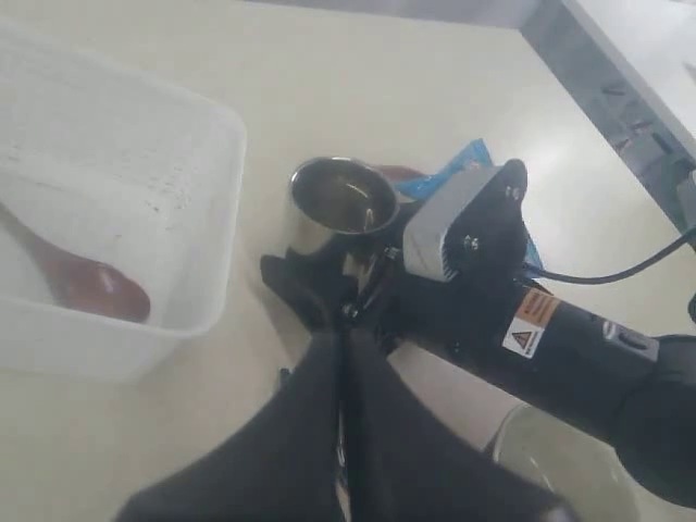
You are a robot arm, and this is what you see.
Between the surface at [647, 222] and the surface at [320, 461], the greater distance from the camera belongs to the surface at [647, 222].
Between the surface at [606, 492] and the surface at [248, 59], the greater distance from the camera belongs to the surface at [248, 59].
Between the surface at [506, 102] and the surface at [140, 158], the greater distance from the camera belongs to the surface at [506, 102].
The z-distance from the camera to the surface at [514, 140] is 73.4 cm.
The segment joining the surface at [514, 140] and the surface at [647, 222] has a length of 23.8 cm.
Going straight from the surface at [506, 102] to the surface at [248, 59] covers 42.0 cm.
